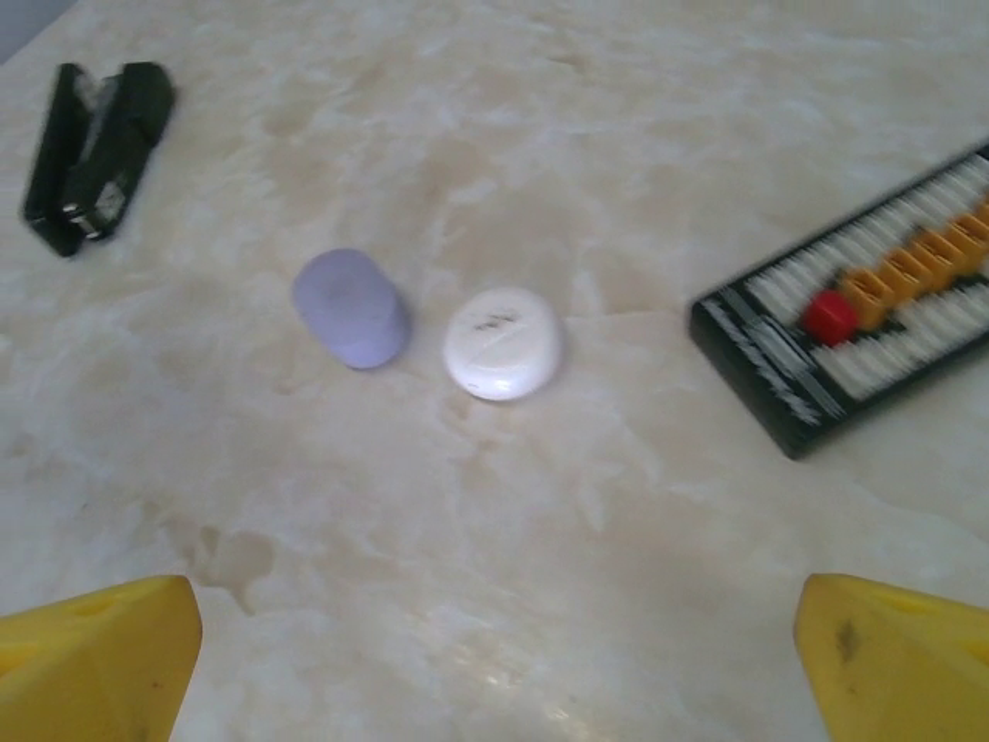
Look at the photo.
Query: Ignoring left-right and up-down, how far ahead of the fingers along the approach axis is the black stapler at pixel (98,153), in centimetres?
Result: 32.1
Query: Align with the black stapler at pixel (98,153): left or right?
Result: left
